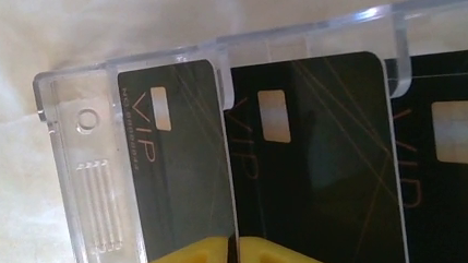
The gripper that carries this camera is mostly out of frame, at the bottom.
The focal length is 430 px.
Where's the thin black rectangular cards @ (x=314, y=156) relative to the claw, left or right? Tell me briefly.
My answer: right.
How far does the hand have to reach forward to get level with the thin black rectangular cards @ (x=314, y=156) (mm)? Tell me briefly.
Still 8 mm.
